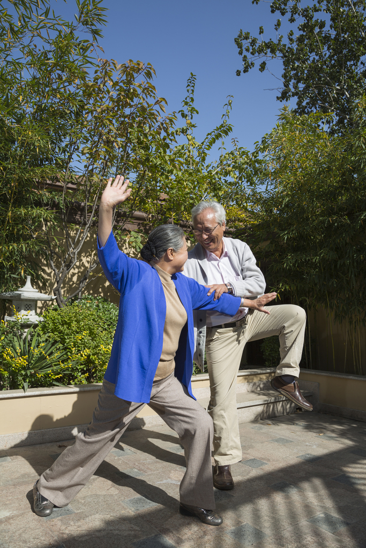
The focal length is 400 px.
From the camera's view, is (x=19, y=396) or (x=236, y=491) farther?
(x=19, y=396)

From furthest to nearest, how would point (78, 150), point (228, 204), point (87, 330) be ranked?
point (228, 204) > point (78, 150) > point (87, 330)

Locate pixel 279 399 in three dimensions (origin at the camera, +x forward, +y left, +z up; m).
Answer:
(4.54, -1.11, -1.44)

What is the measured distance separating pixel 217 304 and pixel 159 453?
5.00 ft

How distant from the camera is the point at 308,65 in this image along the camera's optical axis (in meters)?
13.8

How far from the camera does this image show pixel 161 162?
5559mm

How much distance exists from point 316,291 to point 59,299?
10.8 ft

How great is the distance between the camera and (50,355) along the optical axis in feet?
12.5

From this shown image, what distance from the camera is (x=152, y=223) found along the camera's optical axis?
620 centimetres

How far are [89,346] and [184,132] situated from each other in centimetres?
504

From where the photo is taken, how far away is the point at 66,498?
217cm

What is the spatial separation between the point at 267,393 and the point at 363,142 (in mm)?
3147

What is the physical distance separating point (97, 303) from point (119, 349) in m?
3.48

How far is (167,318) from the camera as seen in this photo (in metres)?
2.17

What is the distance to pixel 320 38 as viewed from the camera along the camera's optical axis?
530 inches

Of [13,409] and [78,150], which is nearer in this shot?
[13,409]

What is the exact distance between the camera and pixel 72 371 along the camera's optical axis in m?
3.90

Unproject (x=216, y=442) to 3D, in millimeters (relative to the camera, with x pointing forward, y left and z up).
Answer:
(2738, -234, -1171)

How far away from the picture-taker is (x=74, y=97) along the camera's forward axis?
479 centimetres

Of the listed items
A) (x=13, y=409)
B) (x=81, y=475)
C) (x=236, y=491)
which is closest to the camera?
(x=81, y=475)

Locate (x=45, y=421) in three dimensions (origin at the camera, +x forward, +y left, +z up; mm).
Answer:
(3412, 1184, -1274)

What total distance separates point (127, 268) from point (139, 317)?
0.26m

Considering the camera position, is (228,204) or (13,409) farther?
(228,204)
